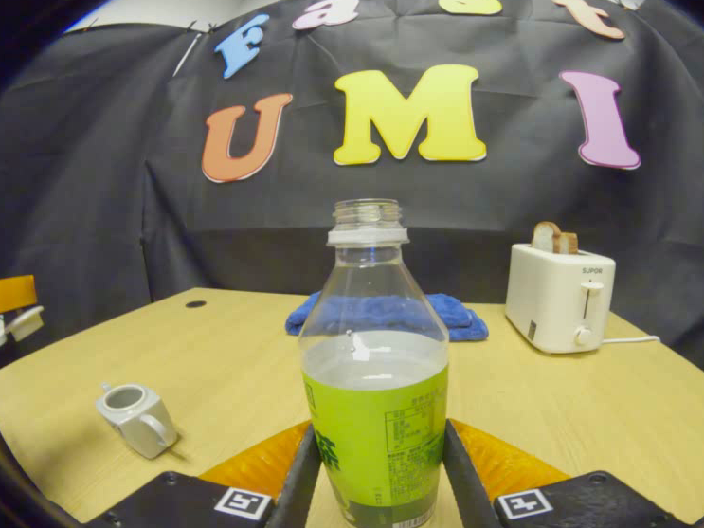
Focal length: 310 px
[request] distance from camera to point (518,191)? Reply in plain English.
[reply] Measured from the camera, point (518,191) is 569 mm away.
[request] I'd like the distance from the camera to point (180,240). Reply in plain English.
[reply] Looking through the camera, point (180,240) is about 991 mm away.
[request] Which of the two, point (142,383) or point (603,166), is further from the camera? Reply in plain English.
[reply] Of point (142,383) and point (603,166), the more remote from the camera is point (603,166).
